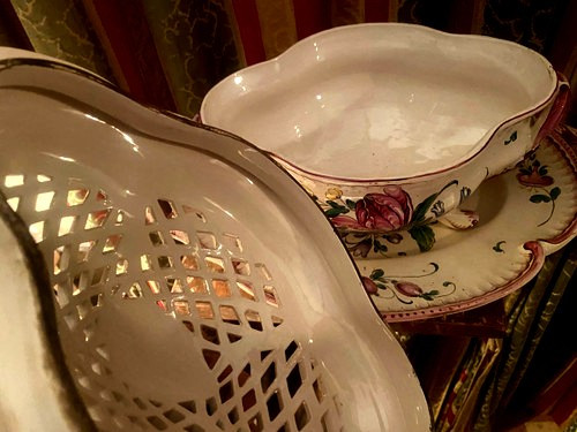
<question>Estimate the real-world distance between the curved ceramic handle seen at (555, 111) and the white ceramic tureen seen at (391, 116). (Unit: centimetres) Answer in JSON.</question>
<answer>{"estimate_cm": 14.5}</answer>
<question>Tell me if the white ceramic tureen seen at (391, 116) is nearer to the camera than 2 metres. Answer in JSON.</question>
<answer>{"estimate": true}</answer>
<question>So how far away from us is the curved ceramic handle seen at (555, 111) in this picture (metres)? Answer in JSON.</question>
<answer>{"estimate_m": 0.673}</answer>
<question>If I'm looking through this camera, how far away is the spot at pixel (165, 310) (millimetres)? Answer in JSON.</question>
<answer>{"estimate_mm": 609}</answer>
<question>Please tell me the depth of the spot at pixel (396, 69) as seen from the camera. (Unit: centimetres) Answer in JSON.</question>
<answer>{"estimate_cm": 77.9}</answer>
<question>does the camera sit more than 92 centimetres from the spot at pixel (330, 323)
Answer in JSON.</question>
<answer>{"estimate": false}</answer>
